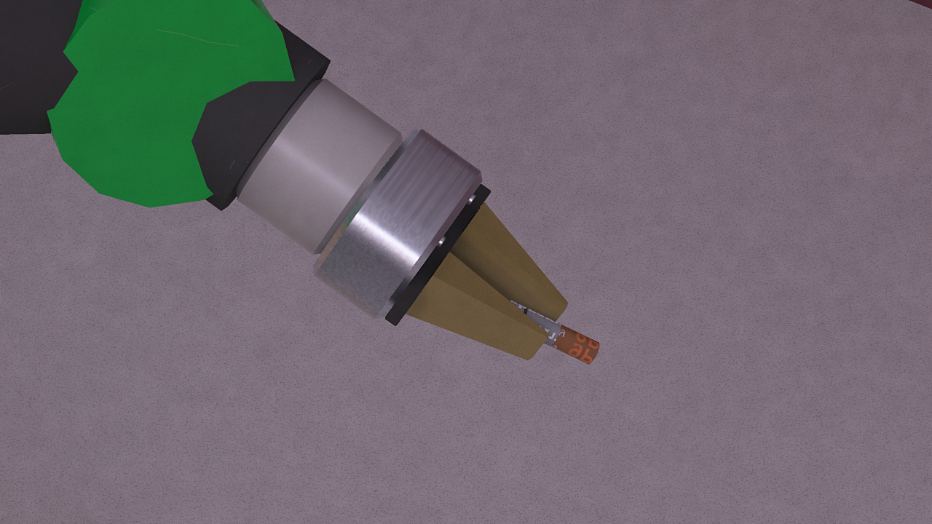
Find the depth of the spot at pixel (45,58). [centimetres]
105.0
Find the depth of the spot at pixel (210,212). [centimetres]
289.9
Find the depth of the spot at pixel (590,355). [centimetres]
112.9
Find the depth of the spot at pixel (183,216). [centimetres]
288.9
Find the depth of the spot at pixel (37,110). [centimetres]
106.3
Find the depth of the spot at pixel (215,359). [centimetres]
264.1
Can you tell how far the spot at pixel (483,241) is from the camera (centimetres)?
113.1
